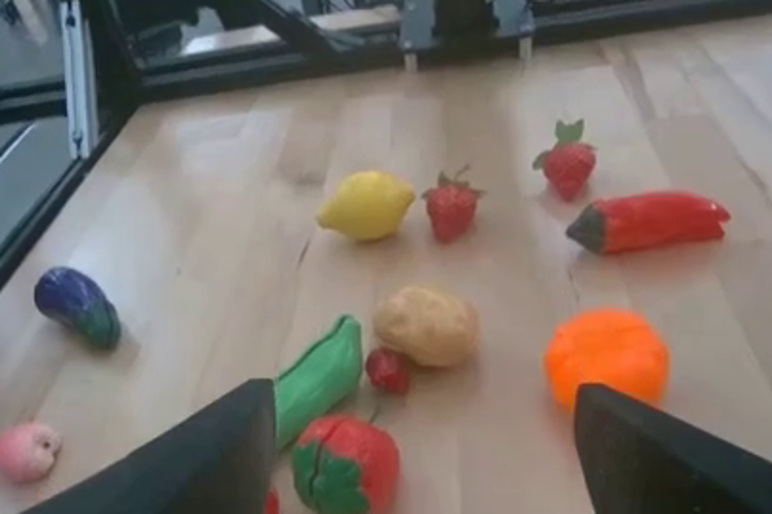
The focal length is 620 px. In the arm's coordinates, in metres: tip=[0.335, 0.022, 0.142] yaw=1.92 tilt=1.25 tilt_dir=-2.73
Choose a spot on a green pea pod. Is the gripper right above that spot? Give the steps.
Green pea pod: pixel (318, 381)
Spot straight below the gripper: below the image
Gap right in the image ≈ -0.059 m
Gap up in the image ≈ 0.137 m
Image right, in the arm's axes = (cos(yaw), sin(yaw)) = (cos(1.92), sin(1.92)) = (-0.342, 0.940)
Image up, in the arm's axes = (-sin(yaw), cos(yaw)) = (-0.940, -0.342)
Move = gap right × image right + gap up × image up = -0.059 × (-0.342, 0.940) + 0.137 × (-0.940, -0.342) = (-0.109, -0.102) m
Target = tip + move = (0.335, 0.022) + (-0.109, -0.102) = (0.226, -0.080) m
Distance to move = √((-0.109)² + (-0.102)²) = 0.149 m
Lined up (within 0.02 m)? 0.149 ≥ 0.02, so no
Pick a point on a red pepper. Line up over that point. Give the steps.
Red pepper: pixel (652, 218)
Spot straight below the gripper: below the image
Gap right in the image ≈ 0.127 m
Gap up in the image ≈ 0.229 m
Image right, in the arm's axes = (cos(yaw), sin(yaw)) = (cos(1.92), sin(1.92)) = (-0.342, 0.940)
Image up, in the arm's axes = (-sin(yaw), cos(yaw)) = (-0.940, -0.342)
Move = gap right × image right + gap up × image up = 0.127 × (-0.342, 0.940) + 0.229 × (-0.940, -0.342) = (-0.259, 0.041) m
Target = tip + move = (0.335, 0.022) + (-0.259, 0.041) = (0.076, 0.063) m
Distance to move = √((-0.259)² + 0.041²) = 0.262 m
Already lined up (within 0.02 m)? 0.262 ≥ 0.02, so no
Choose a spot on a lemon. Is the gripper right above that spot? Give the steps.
Lemon: pixel (364, 211)
Spot straight below the gripper: below the image
Gap right in the image ≈ -0.036 m
Gap up in the image ≈ 0.276 m
Image right, in the arm's axes = (cos(yaw), sin(yaw)) = (cos(1.92), sin(1.92)) = (-0.342, 0.940)
Image up, in the arm's axes = (-sin(yaw), cos(yaw)) = (-0.940, -0.342)
Move = gap right × image right + gap up × image up = -0.036 × (-0.342, 0.940) + 0.276 × (-0.940, -0.342) = (-0.247, -0.128) m
Target = tip + move = (0.335, 0.022) + (-0.247, -0.128) = (0.088, -0.106) m
Distance to move = √((-0.247)² + (-0.128)²) = 0.278 m
Lined up (within 0.02 m)? 0.278 ≥ 0.02, so no
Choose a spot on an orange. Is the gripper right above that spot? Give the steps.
Orange: pixel (606, 350)
Spot straight below the gripper: below the image
Gap right in the image ≈ 0.071 m
Gap up in the image ≈ 0.121 m
Image right, in the arm's axes = (cos(yaw), sin(yaw)) = (cos(1.92), sin(1.92)) = (-0.342, 0.940)
Image up, in the arm's axes = (-sin(yaw), cos(yaw)) = (-0.940, -0.342)
Move = gap right × image right + gap up × image up = 0.071 × (-0.342, 0.940) + 0.121 × (-0.940, -0.342) = (-0.138, 0.025) m
Target = tip + move = (0.335, 0.022) + (-0.138, 0.025) = (0.197, 0.047) m
Distance to move = √((-0.138)² + 0.025²) = 0.140 m
Lined up (within 0.02 m)? 0.140 ≥ 0.02, so no
